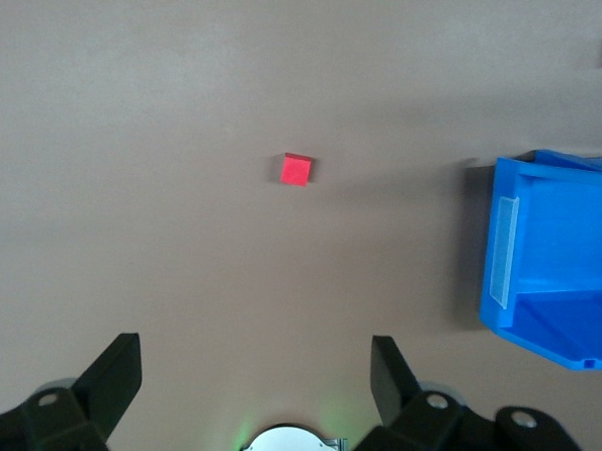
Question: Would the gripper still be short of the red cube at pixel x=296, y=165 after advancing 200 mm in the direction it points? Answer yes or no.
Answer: yes

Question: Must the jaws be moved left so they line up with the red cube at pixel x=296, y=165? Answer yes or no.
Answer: no

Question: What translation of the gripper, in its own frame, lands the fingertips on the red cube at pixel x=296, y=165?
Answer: right 30 mm, up 93 mm and forward 368 mm

